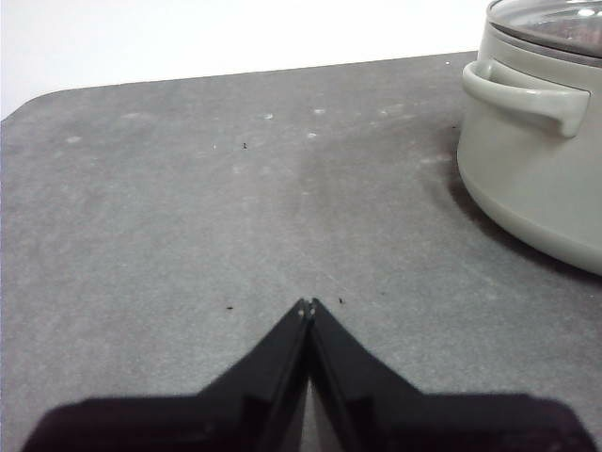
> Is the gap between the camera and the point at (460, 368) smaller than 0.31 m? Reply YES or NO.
YES
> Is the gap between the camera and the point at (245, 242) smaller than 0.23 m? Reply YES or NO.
NO
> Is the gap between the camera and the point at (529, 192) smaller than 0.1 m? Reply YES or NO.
NO
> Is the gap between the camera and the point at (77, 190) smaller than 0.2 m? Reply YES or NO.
NO
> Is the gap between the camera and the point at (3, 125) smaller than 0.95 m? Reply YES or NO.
YES
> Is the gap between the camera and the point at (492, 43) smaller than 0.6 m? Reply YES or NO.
YES
